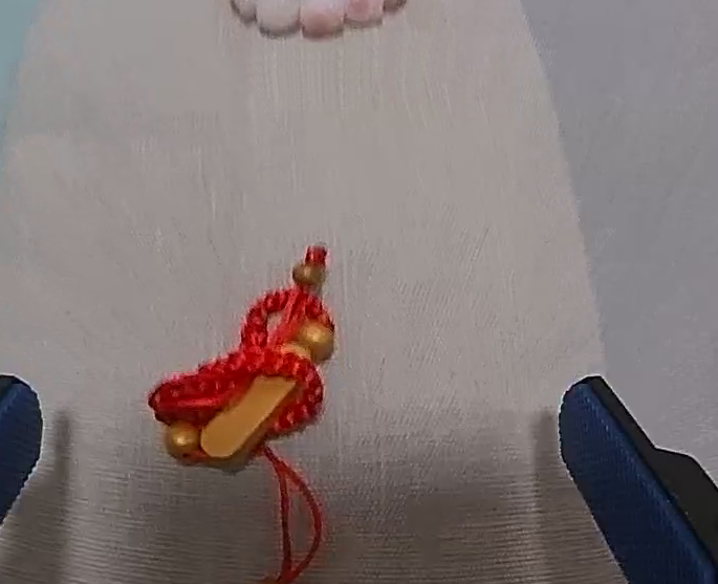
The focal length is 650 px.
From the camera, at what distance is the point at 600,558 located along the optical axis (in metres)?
0.128

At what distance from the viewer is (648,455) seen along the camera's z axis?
9.1 centimetres

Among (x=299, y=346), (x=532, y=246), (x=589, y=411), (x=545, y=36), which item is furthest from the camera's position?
(x=545, y=36)

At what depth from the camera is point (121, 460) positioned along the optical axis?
0.427ft

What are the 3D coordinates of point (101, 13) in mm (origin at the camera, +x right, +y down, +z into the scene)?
(-79, -84, 173)

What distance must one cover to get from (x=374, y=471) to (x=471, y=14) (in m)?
0.132

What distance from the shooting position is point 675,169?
6.49 inches

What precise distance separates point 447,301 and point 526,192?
0.037 m

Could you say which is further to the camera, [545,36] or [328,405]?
[545,36]

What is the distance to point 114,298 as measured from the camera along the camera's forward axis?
142 mm

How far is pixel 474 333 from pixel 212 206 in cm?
6.9

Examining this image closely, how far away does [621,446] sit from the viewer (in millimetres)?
96

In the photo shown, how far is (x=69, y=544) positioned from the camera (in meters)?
0.122

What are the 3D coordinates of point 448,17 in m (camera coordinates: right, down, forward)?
(0.028, -0.080, 0.178)

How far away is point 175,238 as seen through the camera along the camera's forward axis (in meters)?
0.149

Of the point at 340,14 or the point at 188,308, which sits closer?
the point at 188,308

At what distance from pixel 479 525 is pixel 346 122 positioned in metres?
0.103

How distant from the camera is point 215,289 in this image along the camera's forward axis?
0.145 meters

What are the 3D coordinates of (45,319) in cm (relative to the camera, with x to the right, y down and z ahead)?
(-7.3, 0.8, 14.0)

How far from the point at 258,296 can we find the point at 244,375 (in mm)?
23

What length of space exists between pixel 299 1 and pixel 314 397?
0.363 feet

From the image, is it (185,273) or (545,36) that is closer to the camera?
(185,273)

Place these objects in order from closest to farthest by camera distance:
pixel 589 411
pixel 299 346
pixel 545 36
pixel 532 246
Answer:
pixel 589 411
pixel 299 346
pixel 532 246
pixel 545 36
